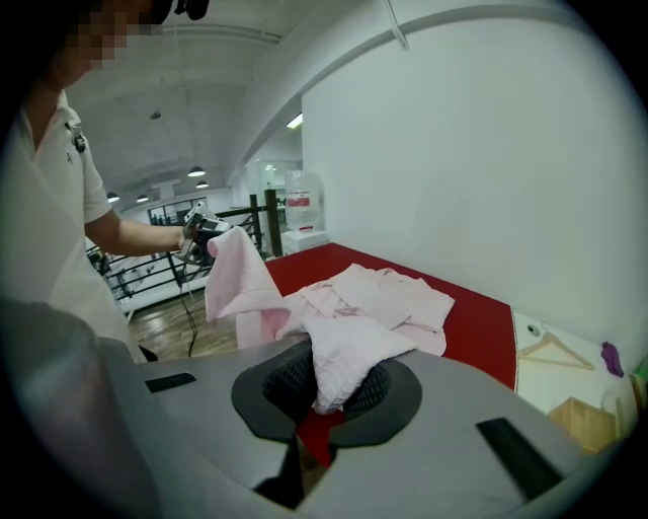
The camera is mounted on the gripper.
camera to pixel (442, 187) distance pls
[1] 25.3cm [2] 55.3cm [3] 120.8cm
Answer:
[2]
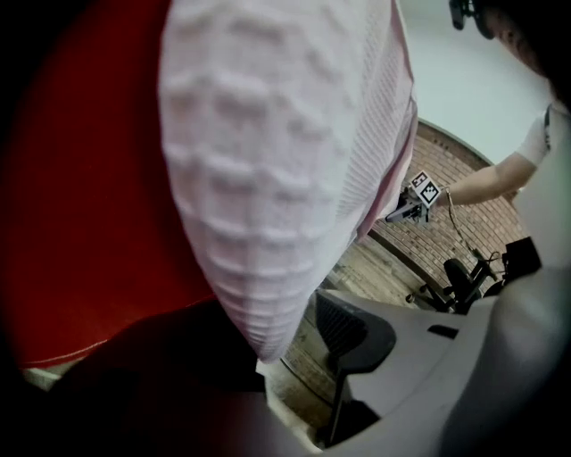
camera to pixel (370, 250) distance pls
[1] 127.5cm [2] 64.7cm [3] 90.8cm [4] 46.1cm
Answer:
[1]
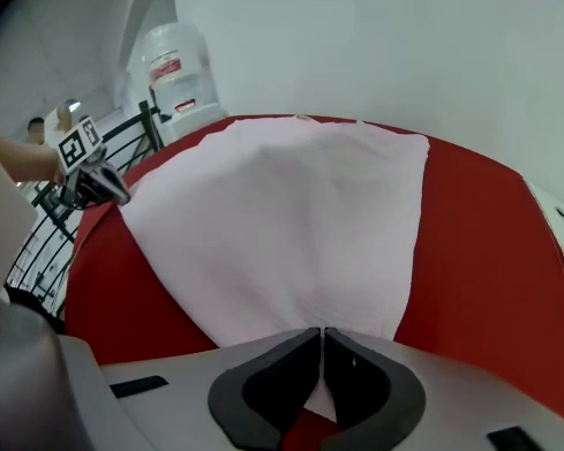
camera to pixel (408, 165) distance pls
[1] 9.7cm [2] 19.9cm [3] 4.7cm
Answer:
[2]
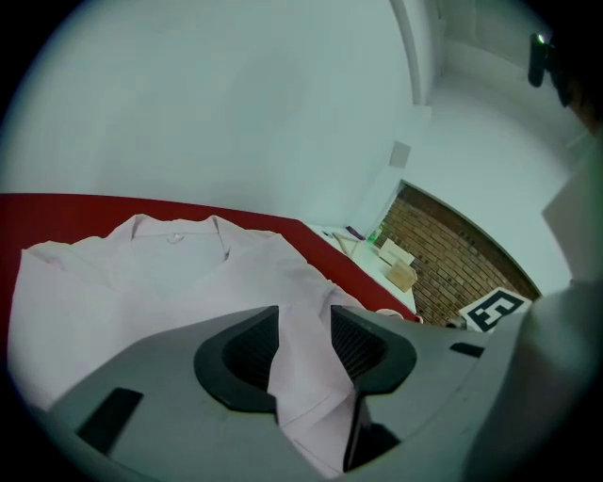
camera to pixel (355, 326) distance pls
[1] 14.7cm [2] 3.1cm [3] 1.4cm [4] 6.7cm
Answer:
[4]
